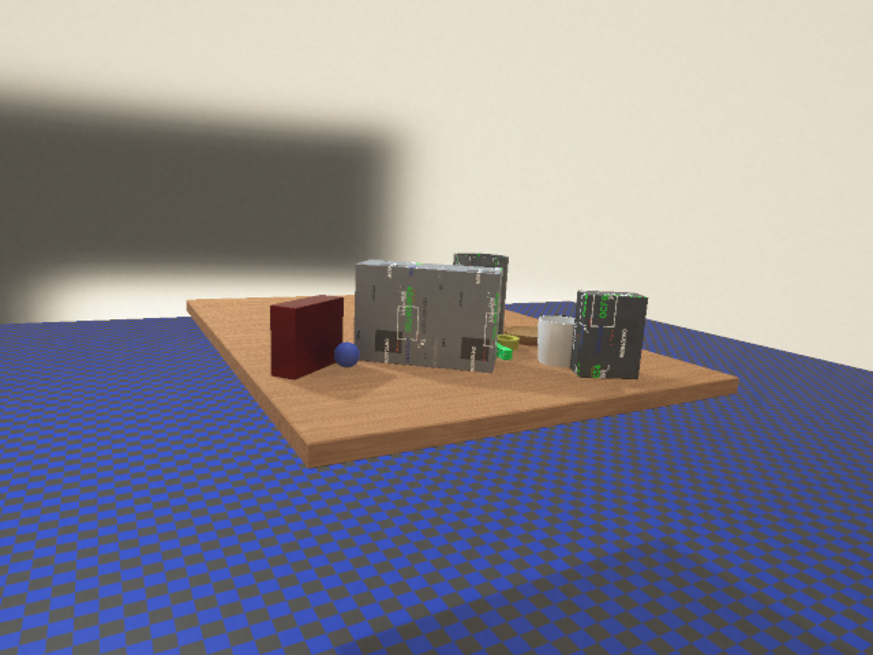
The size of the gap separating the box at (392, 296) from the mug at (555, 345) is 69 mm.
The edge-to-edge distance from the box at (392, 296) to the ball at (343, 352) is 25 mm.
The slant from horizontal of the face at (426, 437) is 90 degrees.
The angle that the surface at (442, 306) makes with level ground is 90 degrees.
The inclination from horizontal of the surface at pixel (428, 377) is 0 degrees.
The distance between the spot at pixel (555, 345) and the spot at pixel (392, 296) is 285 mm.
